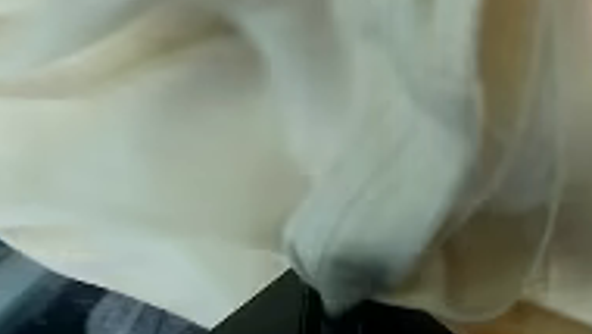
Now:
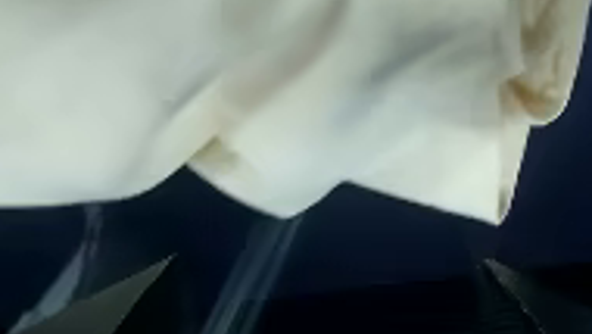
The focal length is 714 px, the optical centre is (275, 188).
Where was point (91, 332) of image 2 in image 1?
on the gripper
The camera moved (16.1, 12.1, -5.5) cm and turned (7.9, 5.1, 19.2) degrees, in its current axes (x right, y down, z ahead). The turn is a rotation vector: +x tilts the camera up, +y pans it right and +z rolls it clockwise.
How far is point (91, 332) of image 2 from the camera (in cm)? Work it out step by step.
Same point in image 1: it moves with the camera, so can't triangulate
Estimated depth ~ 13.3 cm
